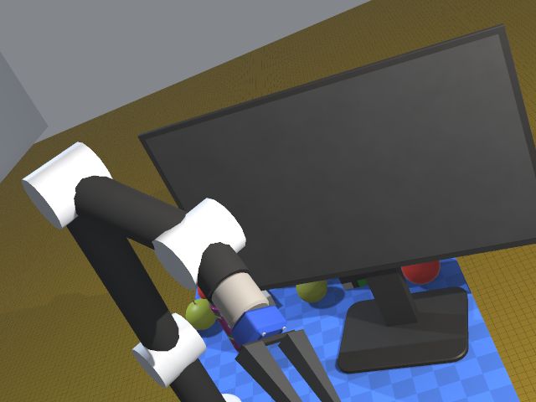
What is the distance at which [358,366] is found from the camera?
111.6 cm

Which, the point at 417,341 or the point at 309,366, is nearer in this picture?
the point at 309,366

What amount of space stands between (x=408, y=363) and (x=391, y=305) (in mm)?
103

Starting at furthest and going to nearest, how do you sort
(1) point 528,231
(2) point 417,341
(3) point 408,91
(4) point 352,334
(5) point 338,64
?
(5) point 338,64, (4) point 352,334, (2) point 417,341, (1) point 528,231, (3) point 408,91

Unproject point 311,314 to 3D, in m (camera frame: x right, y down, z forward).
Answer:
(0.085, 0.218, 1.291)

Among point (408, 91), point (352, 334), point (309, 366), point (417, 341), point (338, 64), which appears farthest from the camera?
point (338, 64)

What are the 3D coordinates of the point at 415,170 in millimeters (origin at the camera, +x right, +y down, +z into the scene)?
(212, -44, 962)

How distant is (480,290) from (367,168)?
1459 mm

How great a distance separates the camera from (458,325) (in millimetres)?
1100

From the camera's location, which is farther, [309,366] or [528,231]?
[528,231]

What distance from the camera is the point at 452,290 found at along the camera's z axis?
117.3cm

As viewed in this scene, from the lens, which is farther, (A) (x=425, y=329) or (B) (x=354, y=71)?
(A) (x=425, y=329)

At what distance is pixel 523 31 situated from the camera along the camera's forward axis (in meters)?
3.830

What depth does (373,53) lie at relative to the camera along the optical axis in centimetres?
451.5

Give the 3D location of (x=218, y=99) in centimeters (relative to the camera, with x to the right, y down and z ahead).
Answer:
(-37.5, -76.5, 505.0)

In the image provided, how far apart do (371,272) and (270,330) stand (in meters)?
0.395

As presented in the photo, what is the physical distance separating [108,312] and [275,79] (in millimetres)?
2373

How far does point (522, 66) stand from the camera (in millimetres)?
3485

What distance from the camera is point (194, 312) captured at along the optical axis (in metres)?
1.359

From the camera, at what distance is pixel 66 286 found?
3545mm

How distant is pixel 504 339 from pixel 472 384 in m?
1.143

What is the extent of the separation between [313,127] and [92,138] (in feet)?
15.859

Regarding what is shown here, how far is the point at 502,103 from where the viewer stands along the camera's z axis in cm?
87.4
